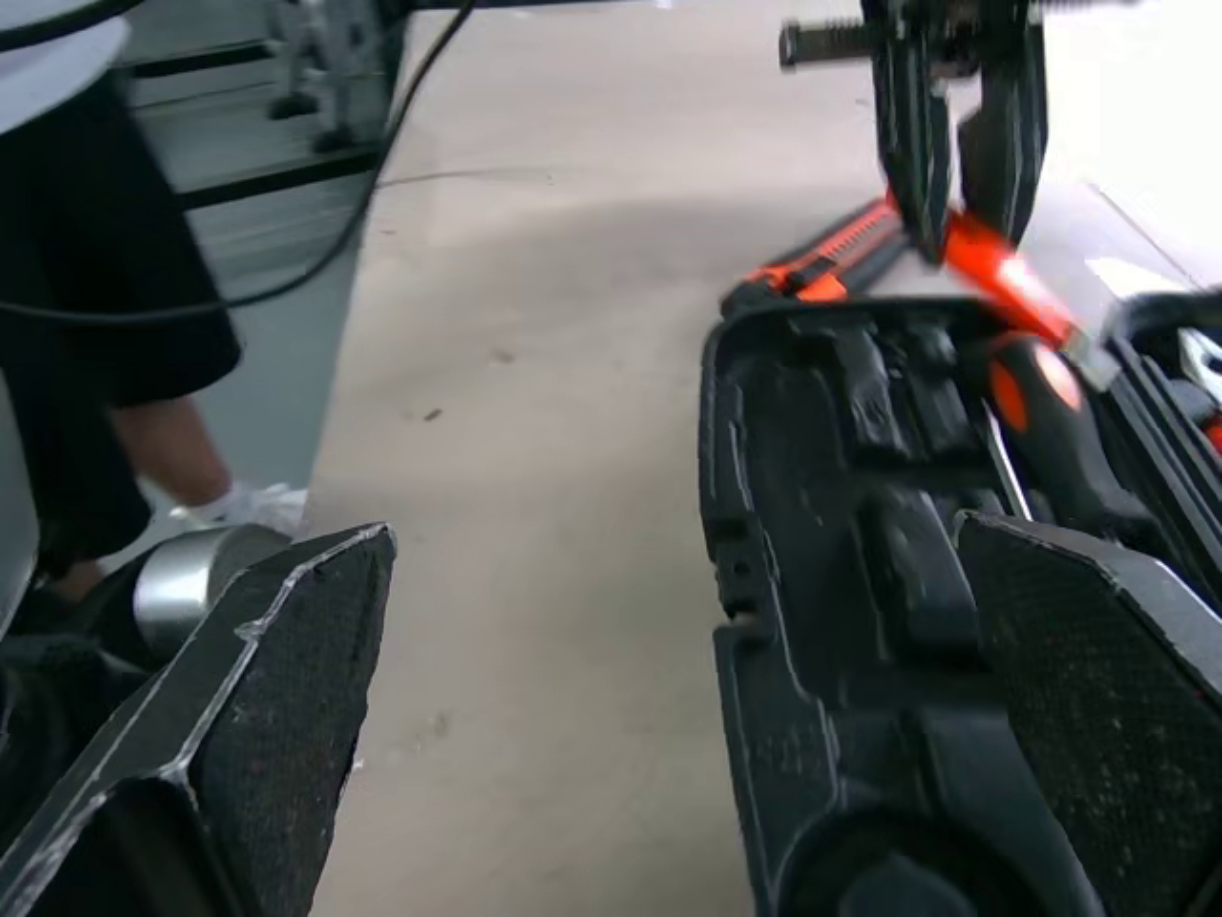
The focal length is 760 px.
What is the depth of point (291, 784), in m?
0.070
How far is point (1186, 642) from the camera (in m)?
0.063
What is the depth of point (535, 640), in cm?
22.4
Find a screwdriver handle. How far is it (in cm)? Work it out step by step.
Pixel: (1033, 390)
Endpoints: (1024, 461), (1093, 416)
Size in the image = sqrt((1093 - 1024)**2 + (461 - 416)**2) = 82 px
Real size ~ 2.4 cm
Depth = focal length * real size / size in the image = 760 * 2.4 / 82 = 22.2 cm
